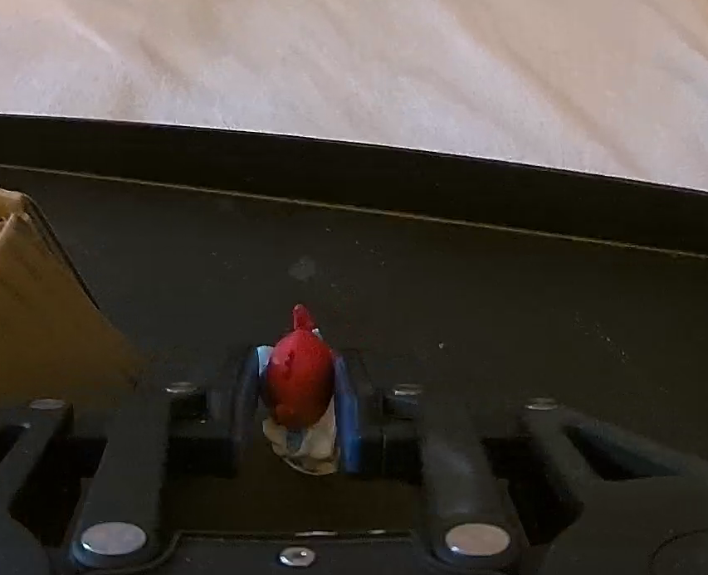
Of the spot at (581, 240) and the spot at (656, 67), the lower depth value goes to the spot at (581, 240).
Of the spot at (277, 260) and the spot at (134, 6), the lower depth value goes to the spot at (277, 260).
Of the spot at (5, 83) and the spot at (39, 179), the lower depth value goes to the spot at (39, 179).
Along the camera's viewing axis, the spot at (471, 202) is 22.4 cm out.
